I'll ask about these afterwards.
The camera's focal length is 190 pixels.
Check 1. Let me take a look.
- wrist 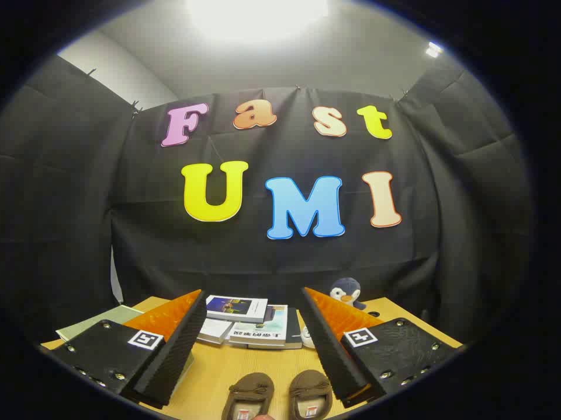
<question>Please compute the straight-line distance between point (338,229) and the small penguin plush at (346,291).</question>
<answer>around 32 centimetres</answer>
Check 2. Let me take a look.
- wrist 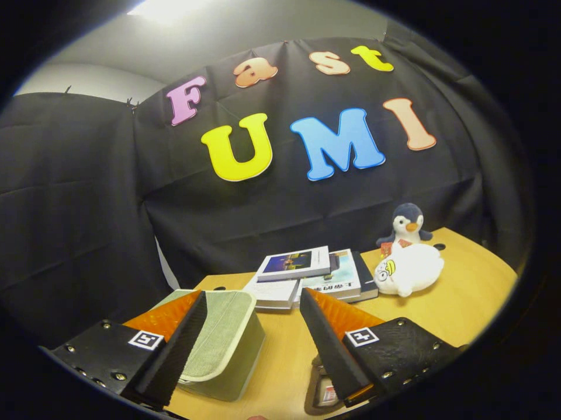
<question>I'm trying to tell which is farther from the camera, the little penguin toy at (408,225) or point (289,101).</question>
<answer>point (289,101)</answer>
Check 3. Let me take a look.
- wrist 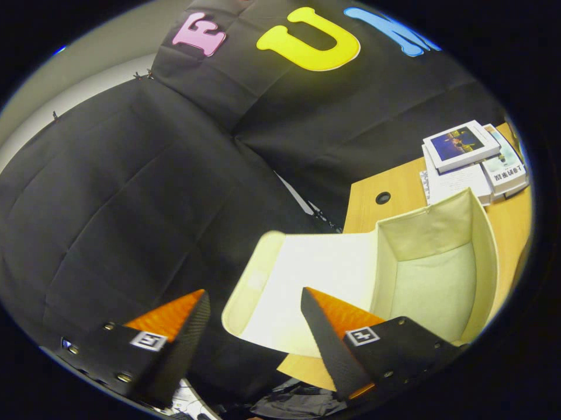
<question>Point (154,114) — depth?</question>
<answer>around 47 centimetres</answer>
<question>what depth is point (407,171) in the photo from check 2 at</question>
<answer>around 64 centimetres</answer>
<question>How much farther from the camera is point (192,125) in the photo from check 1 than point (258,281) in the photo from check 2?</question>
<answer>21 centimetres</answer>
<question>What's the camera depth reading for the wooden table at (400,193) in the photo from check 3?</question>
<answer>around 52 centimetres</answer>
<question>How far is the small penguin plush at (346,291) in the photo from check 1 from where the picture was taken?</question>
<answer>around 49 centimetres</answer>
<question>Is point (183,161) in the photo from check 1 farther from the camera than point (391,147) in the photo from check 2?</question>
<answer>yep</answer>
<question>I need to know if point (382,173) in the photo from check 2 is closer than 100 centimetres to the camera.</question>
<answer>yep</answer>
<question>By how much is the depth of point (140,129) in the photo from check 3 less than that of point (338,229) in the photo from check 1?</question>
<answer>32 centimetres</answer>
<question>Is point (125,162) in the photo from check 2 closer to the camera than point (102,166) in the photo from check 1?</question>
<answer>nope</answer>
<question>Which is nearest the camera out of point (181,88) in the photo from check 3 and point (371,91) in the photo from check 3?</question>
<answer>point (371,91) in the photo from check 3</answer>
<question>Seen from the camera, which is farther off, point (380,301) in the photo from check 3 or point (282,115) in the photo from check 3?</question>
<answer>point (282,115) in the photo from check 3</answer>
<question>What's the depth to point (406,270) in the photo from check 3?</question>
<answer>around 32 centimetres</answer>
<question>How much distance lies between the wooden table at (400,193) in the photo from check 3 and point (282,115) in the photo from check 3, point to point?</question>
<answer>around 49 centimetres</answer>
